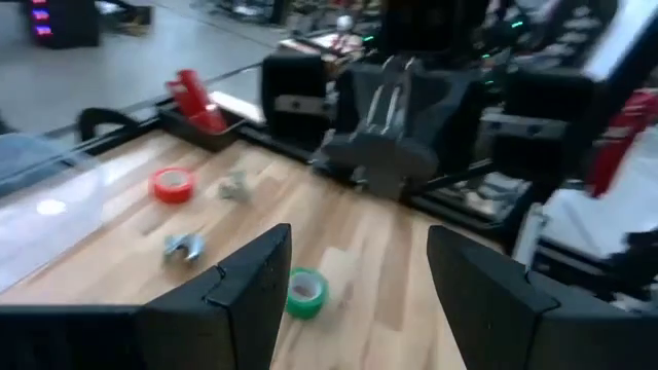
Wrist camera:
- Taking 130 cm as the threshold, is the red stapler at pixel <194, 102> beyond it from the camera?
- No.
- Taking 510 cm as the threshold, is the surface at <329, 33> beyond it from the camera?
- No.
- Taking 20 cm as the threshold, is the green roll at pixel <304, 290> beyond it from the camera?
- Yes.
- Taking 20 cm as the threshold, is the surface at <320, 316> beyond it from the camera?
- Yes.
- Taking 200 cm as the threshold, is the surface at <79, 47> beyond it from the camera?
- Yes.
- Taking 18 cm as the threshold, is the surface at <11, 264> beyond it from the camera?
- Yes.
